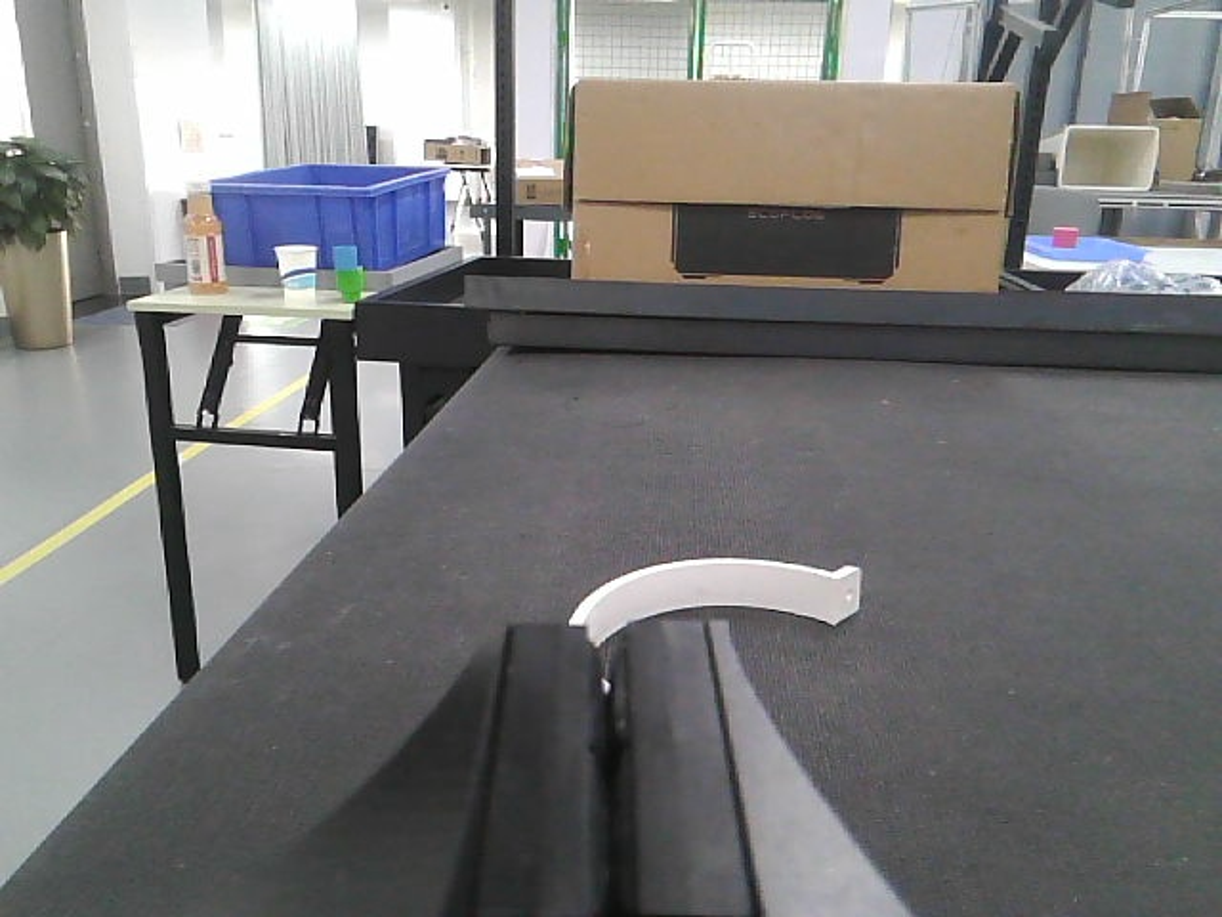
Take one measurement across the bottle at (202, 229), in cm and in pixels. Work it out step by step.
Real size ≈ 19.4 cm
Edge pixels: (198, 185), (209, 294)
Apparent size = √((209 - 198)² + (294 - 185)²) = 110 px
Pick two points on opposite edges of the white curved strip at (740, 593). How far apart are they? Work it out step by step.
Real size ≈ 14.7 cm
Edge pixels: (578, 608), (859, 583)
Apparent size = √((859 - 578)² + (608 - 583)²) = 282 px
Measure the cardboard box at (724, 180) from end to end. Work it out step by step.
Real size ≈ 47.4 cm
Edge pixels: (571, 177), (1006, 188)
Apparent size = √((1006 - 571)² + (188 - 177)²) = 435 px
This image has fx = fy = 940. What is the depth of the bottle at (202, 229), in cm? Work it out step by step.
Distance from the camera = focal length · real size / apparent size = 940 · 19.4 / 110 = 165.8 cm
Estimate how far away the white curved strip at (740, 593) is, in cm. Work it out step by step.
Distance from the camera = focal length · real size / apparent size = 940 · 14.7 / 282 = 49.0 cm
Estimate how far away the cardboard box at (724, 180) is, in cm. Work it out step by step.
Distance from the camera = focal length · real size / apparent size = 940 · 47.4 / 435 = 102.4 cm
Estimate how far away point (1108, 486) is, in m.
0.679
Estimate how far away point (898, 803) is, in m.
0.349
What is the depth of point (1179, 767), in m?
0.370
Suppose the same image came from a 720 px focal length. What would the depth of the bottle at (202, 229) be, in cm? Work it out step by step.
Distance from the camera = focal length · real size / apparent size = 720 · 19.4 / 110 = 127.0 cm
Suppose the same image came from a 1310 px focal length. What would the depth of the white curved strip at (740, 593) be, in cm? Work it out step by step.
Distance from the camera = focal length · real size / apparent size = 1310 · 14.7 / 282 = 68.3 cm
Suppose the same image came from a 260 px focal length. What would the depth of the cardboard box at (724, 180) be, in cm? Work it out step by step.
Distance from the camera = focal length · real size / apparent size = 260 · 47.4 / 435 = 28.3 cm
